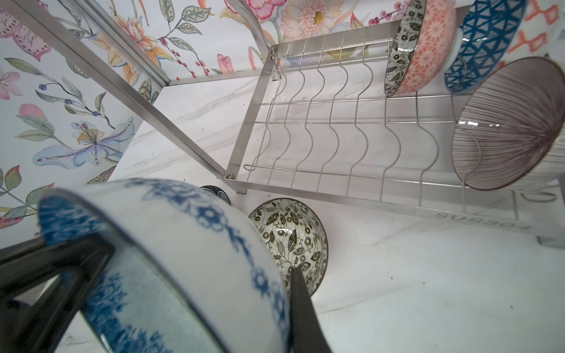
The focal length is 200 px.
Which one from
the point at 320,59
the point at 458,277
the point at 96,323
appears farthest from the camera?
the point at 320,59

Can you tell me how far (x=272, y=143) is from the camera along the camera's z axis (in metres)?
0.385

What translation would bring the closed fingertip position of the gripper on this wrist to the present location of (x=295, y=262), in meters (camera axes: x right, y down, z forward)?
(0.029, 0.071, 0.175)

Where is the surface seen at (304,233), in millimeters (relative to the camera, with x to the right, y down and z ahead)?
(40, 86, 275)

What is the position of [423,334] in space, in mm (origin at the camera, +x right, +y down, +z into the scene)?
(155, 163, 204)

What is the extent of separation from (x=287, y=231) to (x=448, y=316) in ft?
0.624

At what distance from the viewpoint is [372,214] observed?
0.268 m

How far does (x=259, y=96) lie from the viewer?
1.230ft

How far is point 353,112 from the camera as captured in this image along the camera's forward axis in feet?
1.133

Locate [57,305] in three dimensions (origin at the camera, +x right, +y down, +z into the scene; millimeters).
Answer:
(-96, 57, 87)

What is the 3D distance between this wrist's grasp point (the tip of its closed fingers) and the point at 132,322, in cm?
8.6

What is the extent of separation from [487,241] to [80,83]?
85.4 cm

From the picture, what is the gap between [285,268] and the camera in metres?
0.269

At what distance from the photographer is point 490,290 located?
0.657 ft

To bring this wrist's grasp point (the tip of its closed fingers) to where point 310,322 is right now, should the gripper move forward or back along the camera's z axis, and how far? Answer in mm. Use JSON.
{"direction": "back", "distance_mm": 32}

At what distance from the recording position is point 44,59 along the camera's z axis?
45.9 centimetres

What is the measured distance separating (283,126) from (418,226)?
0.860ft

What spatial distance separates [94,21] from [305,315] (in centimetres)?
78.7

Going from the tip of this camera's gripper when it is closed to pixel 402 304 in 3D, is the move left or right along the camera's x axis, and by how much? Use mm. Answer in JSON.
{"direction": "right", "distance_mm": 143}

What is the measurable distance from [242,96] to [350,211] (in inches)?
13.83

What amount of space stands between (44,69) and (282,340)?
72.6 centimetres

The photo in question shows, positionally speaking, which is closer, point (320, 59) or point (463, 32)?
point (463, 32)

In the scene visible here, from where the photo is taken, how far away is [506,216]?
0.719ft

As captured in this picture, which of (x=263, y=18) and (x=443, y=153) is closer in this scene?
(x=443, y=153)

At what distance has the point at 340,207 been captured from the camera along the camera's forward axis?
0.288 meters

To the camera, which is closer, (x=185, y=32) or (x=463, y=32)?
(x=463, y=32)

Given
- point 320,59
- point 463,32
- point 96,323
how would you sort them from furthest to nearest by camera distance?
point 320,59 → point 463,32 → point 96,323
